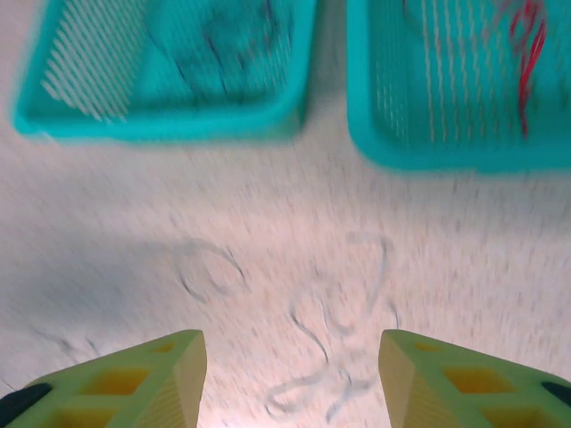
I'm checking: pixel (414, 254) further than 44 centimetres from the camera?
nope
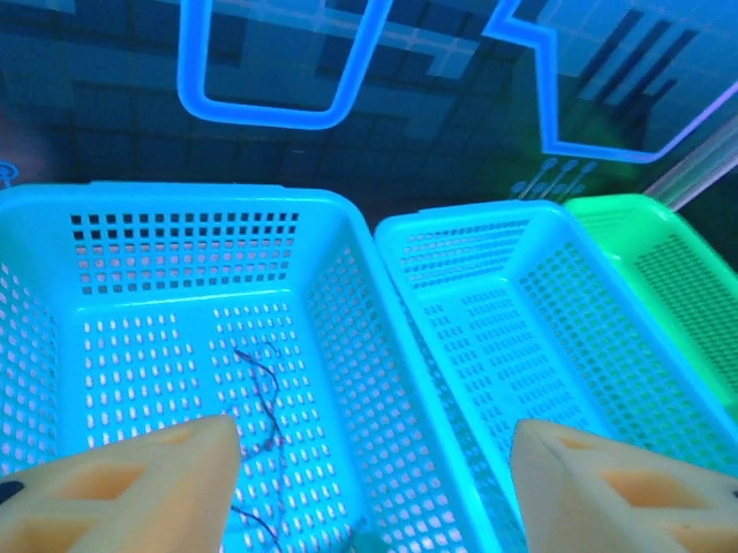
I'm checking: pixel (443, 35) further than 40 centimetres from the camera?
nope
